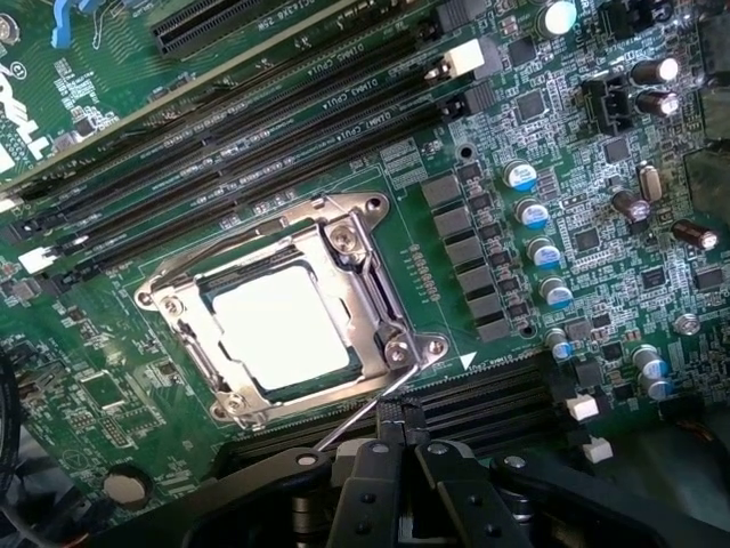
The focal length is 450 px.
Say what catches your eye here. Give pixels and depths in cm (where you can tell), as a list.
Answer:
- thin wire lever [346, 425]
- green motherboard [512, 70]: 12.4 cm
- cpu [281, 331]: 15.7 cm

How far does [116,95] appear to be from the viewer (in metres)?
0.139

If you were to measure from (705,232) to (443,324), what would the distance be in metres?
0.082

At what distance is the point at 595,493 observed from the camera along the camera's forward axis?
86 millimetres

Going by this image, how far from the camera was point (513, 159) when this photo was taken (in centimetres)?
13.3

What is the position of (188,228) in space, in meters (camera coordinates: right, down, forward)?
(-0.059, -0.017, 0.152)

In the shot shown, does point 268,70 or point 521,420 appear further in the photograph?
point 521,420

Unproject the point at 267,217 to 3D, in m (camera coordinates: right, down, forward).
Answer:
(-0.032, -0.020, 0.148)

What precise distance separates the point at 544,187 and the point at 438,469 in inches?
3.44

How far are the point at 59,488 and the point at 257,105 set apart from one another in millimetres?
238

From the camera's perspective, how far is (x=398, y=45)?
0.123m

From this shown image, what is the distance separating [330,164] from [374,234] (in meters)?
0.027

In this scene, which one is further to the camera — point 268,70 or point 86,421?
point 86,421

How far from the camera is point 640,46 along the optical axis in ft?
0.390

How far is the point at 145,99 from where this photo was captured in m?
0.138

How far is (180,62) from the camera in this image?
13.3 centimetres

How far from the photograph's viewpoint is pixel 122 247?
0.514 ft

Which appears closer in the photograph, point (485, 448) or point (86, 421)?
point (485, 448)
